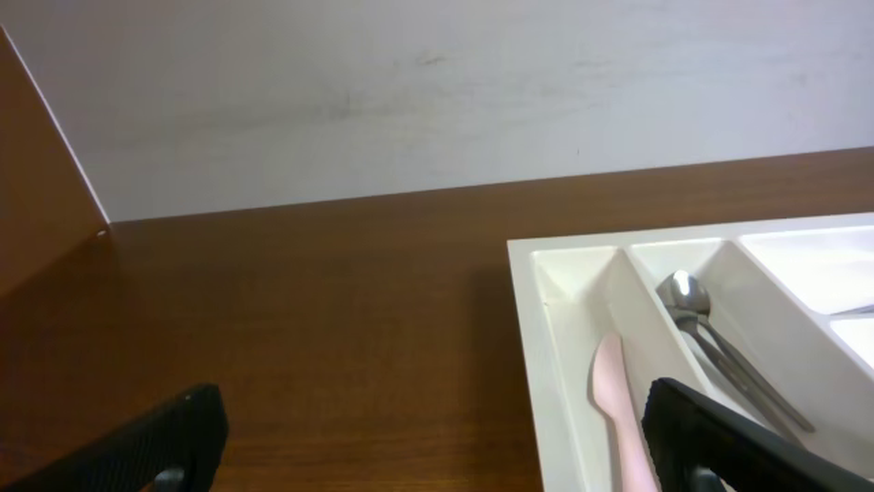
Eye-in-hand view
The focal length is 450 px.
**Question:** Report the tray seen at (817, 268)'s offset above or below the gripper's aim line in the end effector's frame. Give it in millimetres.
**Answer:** Down: 99 millimetres.

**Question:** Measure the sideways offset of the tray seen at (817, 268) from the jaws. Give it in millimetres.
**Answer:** Right: 305 millimetres.

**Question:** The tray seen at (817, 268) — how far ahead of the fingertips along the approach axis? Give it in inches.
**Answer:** 9.4 inches.

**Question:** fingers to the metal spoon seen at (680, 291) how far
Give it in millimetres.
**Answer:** 321 millimetres.

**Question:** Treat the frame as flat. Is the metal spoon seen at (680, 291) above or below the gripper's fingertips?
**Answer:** Above.

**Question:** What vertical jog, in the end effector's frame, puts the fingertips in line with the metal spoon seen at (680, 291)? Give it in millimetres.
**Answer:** Down: 114 millimetres.

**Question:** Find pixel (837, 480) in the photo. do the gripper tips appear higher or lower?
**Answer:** Higher.

